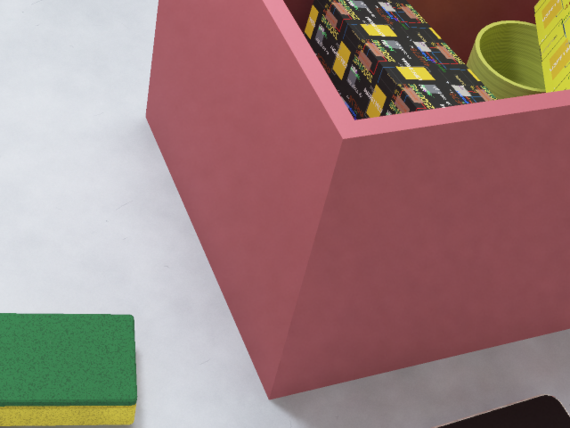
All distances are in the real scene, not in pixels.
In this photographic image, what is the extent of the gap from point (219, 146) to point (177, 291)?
10.3cm

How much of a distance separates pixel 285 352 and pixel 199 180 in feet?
0.49

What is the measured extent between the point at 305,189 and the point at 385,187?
0.04m

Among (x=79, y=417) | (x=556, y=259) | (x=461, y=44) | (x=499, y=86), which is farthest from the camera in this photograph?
(x=461, y=44)

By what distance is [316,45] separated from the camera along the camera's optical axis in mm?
796

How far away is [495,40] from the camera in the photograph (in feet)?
2.78

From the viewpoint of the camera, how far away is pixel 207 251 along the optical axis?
0.77m

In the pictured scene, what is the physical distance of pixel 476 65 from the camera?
0.81 m

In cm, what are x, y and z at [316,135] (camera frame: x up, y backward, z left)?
(3.9, -57.1, -1.6)

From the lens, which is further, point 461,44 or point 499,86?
point 461,44

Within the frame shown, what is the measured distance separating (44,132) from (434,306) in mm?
317

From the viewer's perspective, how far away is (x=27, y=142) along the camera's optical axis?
2.677ft

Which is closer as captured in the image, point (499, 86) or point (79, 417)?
point (79, 417)

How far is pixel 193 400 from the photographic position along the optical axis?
2.267 ft

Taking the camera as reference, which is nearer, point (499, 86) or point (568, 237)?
point (568, 237)

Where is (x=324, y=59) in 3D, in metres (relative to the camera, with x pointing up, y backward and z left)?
(0.106, -0.786, -0.027)

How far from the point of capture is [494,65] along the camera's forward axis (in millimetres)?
867

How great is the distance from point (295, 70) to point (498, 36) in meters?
0.31

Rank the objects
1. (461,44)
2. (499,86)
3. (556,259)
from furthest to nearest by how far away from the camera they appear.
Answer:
(461,44) → (499,86) → (556,259)

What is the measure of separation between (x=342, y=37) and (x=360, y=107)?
0.174 ft

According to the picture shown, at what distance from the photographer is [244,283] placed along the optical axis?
708 millimetres

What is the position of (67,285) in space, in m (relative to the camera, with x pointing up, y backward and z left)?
(-0.046, -0.734, 0.140)

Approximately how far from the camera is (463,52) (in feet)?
3.01
